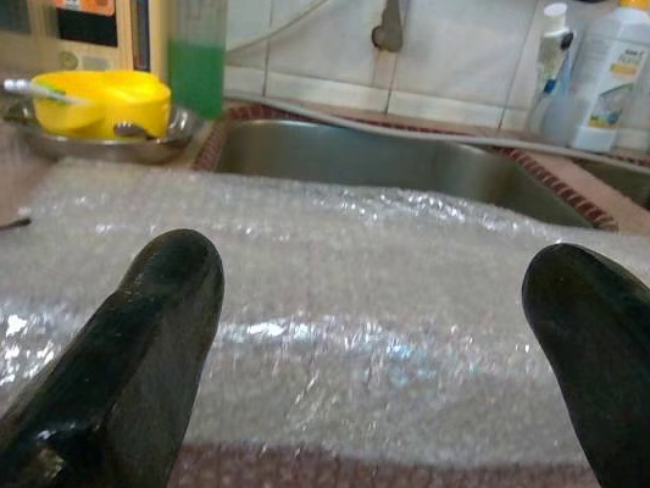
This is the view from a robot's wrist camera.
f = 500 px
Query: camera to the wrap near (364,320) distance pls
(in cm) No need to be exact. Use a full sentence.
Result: The wrap near (364,320) appears at a camera distance of 25 cm.
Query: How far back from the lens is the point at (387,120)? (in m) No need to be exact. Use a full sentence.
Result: The distance between the lens and the point at (387,120) is 0.73 m.
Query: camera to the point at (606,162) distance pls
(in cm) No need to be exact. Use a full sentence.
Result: The point at (606,162) has a depth from the camera of 70 cm.
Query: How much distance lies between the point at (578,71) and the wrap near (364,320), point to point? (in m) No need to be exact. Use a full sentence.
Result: A straight line from the point at (578,71) to the wrap near (364,320) would be 0.67 m long.
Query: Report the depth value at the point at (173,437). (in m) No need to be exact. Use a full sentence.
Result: The point at (173,437) appears at a camera distance of 0.08 m.
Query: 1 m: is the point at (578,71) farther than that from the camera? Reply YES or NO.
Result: NO
